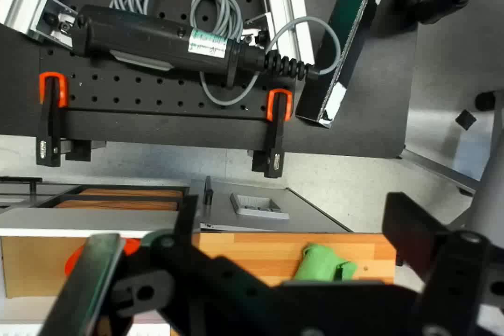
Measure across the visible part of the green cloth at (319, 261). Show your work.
Real size ≈ 9.5 cm
Endpoints: (301, 261), (354, 263)
Size in pixels = √((354 − 301)² + (263 − 261)²) = 53 px
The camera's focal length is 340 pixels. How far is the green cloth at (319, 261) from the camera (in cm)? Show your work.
Distance = focal length × real size / size in pixels = 340 × 9.5 / 53 = 60.9 cm
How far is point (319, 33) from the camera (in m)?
0.443
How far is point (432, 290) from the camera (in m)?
0.087
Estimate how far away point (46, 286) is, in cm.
68.2
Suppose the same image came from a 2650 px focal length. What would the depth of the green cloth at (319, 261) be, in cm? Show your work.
Distance = focal length × real size / size in pixels = 2650 × 9.5 / 53 = 475.0 cm
